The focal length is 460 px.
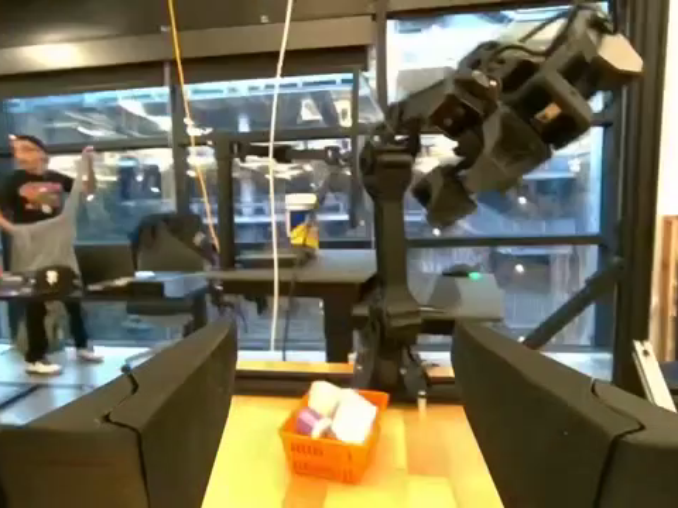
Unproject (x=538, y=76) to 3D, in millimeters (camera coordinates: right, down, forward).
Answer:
(163, -146, 389)

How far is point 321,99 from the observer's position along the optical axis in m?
3.44

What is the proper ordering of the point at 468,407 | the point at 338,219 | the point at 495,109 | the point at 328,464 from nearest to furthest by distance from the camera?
1. the point at 468,407
2. the point at 495,109
3. the point at 328,464
4. the point at 338,219

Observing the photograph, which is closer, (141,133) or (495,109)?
(495,109)

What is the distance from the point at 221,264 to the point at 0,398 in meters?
2.53

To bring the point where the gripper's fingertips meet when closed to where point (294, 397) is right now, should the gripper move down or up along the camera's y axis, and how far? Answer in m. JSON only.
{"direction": "down", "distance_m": 0.228}

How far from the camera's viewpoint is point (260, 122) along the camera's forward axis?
3488 mm

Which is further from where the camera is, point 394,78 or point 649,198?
point 394,78

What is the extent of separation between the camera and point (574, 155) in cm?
356.7

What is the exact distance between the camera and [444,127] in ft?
1.59

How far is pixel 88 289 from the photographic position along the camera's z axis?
2089 millimetres

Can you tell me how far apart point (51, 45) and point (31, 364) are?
249.1 centimetres

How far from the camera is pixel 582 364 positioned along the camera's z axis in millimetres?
3410

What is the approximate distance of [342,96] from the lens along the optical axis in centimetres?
342.3

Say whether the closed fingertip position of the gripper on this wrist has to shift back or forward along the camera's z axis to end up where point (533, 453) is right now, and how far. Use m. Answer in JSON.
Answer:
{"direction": "back", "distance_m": 0.032}

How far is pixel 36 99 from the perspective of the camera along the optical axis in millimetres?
3562

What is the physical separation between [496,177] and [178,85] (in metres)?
3.59

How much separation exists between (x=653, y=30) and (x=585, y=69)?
1.090 ft

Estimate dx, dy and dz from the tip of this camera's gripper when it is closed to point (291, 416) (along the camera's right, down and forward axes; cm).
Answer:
(-6.2, 18.9, 47.1)

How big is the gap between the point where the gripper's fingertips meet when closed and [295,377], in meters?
0.77

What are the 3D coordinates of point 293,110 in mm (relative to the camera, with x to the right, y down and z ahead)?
(-356, -1092, 3472)

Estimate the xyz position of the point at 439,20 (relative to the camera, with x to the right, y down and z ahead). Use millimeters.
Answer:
(670, -1569, 3131)

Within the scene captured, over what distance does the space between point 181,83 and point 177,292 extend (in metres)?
2.12

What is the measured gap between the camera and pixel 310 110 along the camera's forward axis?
346.3 cm

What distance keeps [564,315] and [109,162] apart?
146.43 inches

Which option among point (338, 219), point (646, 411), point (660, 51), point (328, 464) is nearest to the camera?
point (646, 411)

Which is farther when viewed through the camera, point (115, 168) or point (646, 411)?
point (115, 168)
